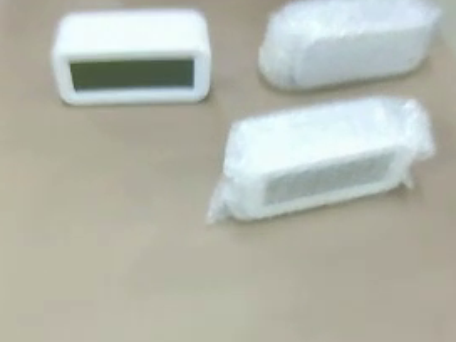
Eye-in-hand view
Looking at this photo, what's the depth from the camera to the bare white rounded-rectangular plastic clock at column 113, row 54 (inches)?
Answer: 19.0
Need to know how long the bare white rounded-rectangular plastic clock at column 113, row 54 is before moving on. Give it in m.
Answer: 0.133
